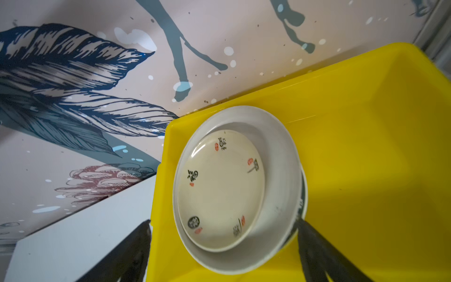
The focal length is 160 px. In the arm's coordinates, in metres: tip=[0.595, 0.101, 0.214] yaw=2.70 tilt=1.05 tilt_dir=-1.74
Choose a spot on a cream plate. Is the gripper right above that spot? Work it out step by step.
Cream plate: at (221, 184)
Going straight down, the gripper lands at: (262, 232)
Gap right in the image ≈ -0.057 m
Gap up in the image ≈ 0.060 m
Image right, in the arm's axes = (cos(yaw), sin(yaw)) = (cos(2.70), sin(2.70)) = (-0.904, 0.427)
Image up, in the arm's axes = (-sin(yaw), cos(yaw)) = (-0.427, -0.904)
Move = gap right * image right + gap up * image up = -0.057 * (-0.904, 0.427) + 0.060 * (-0.427, -0.904) = (0.026, -0.079) m
New position = tip + move = (0.595, 0.101) + (0.026, -0.079) = (0.621, 0.022) m
Distance to move = sqrt(0.026^2 + (-0.079)^2) = 0.083 m
Lined up (within 0.02 m)? 0.083 >= 0.02, so no
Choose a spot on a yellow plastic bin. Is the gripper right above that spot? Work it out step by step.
Yellow plastic bin: at (364, 114)
Going straight down, the gripper lands at: (262, 232)
Gap right in the image ≈ 0.169 m
Gap up in the image ≈ 0.159 m
Image right, in the arm's axes = (cos(yaw), sin(yaw)) = (cos(2.70), sin(2.70)) = (-0.904, 0.427)
Image up, in the arm's axes = (-sin(yaw), cos(yaw)) = (-0.427, -0.904)
Move = gap right * image right + gap up * image up = 0.169 * (-0.904, 0.427) + 0.159 * (-0.427, -0.904) = (-0.221, -0.072) m
New position = tip + move = (0.595, 0.101) + (-0.221, -0.072) = (0.374, 0.029) m
Distance to move = sqrt((-0.221)^2 + (-0.072)^2) = 0.232 m
Lined up (within 0.02 m)? 0.232 >= 0.02, so no
